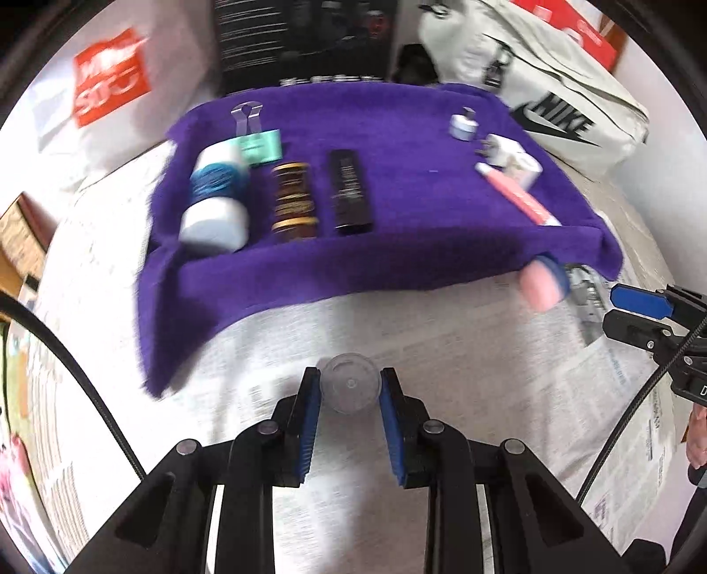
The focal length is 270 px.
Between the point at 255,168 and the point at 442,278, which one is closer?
the point at 442,278

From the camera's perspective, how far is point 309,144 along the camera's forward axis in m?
0.196

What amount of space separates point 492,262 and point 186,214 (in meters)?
0.176

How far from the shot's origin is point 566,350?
0.463 feet

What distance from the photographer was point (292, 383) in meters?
0.126

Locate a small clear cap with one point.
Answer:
[349,387]

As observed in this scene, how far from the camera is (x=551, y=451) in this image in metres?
0.112

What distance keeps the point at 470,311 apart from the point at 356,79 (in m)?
0.311

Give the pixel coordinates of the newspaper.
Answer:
(610,389)

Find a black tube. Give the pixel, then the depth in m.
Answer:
[351, 197], 0.157 m

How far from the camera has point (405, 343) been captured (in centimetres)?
13.8

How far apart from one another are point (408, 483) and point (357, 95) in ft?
0.971

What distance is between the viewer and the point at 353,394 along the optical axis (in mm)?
113

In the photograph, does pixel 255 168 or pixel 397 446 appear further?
pixel 255 168

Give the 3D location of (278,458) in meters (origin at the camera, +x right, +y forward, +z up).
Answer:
(-0.021, 0.070, -0.045)

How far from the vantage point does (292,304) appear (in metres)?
0.140

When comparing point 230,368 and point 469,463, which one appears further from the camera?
point 230,368

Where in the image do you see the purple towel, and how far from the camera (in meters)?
(398, 186), 0.179 meters

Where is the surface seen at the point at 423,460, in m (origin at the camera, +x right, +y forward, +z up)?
(0.022, 0.069, -0.045)

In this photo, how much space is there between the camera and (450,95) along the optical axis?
0.216 metres

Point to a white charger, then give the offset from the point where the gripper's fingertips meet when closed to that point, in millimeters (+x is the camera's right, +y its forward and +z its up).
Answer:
(502, 150), offset (139, 57, 176)

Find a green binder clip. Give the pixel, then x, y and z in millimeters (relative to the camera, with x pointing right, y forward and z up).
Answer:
(259, 146), at (-69, 173, 123)

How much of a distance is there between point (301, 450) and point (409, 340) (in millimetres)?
85
